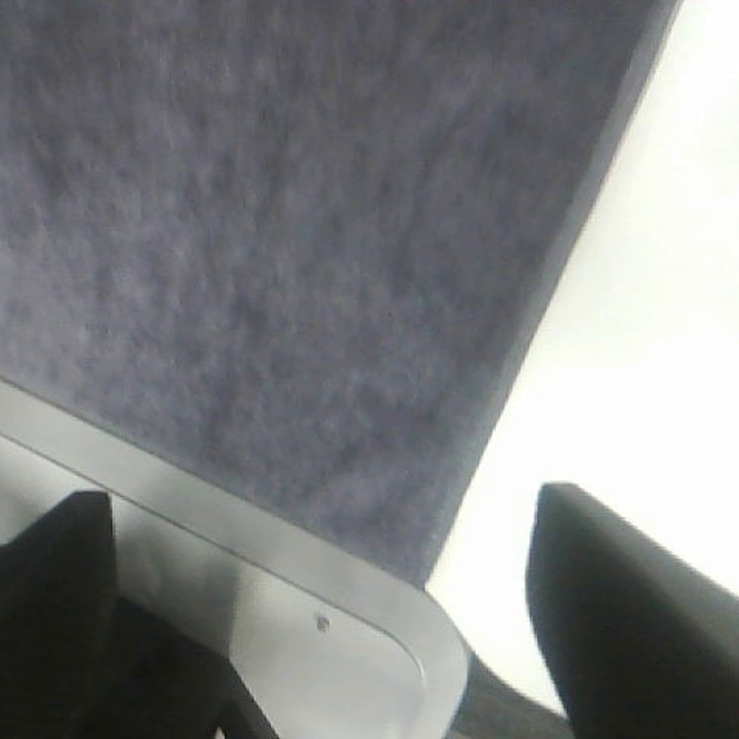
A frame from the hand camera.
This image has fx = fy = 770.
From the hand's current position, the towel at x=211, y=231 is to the left.
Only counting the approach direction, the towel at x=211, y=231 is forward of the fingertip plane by 158 mm.
